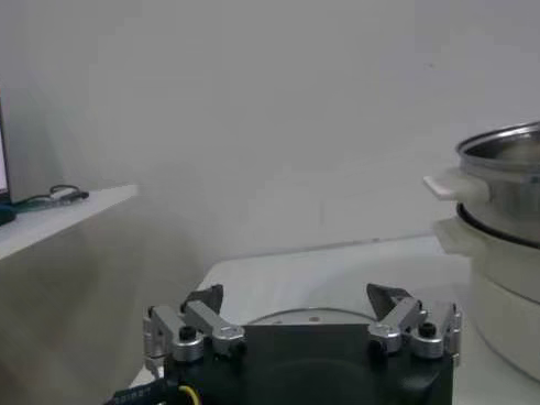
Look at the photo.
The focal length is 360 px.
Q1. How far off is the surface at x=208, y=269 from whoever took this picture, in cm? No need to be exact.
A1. 81

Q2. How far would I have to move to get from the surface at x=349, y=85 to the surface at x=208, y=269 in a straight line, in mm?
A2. 484

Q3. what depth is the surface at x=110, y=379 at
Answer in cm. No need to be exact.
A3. 92

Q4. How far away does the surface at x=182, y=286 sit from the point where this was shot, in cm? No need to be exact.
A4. 83

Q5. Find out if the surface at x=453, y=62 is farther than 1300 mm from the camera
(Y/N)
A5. N.

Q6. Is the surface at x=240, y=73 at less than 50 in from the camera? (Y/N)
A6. Y.

